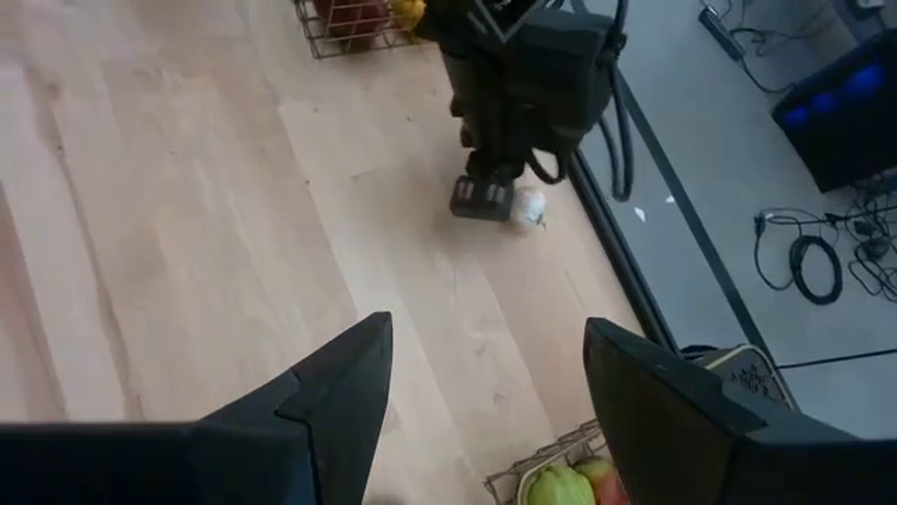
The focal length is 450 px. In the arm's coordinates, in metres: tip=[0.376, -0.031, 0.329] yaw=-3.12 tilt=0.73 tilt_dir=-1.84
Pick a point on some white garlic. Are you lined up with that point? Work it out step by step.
White garlic: pixel (529, 208)
Going straight down, the gripper lands at: (372, 389)
Offset right in the picture: about 0.162 m
Offset up in the picture: about 0.199 m
Picture right, in the arm's axes = (cos(yaw), sin(yaw)) = (cos(-3.12), sin(-3.12)) = (-1.000, -0.022)
Picture up, in the arm's axes = (-sin(yaw), cos(yaw)) = (0.022, -1.000)
Move = offset right * picture right + offset up * picture up = 0.162 * (-1.000, -0.022) + 0.199 * (0.022, -1.000) = (-0.158, -0.203) m
Target = tip + move = (0.376, -0.031) + (-0.158, -0.203) = (0.218, -0.234) m
Distance to move = sqrt((-0.158)^2 + (-0.203)^2) = 0.257 m
Lined up (within 0.02 m)? 0.257 >= 0.02, so no
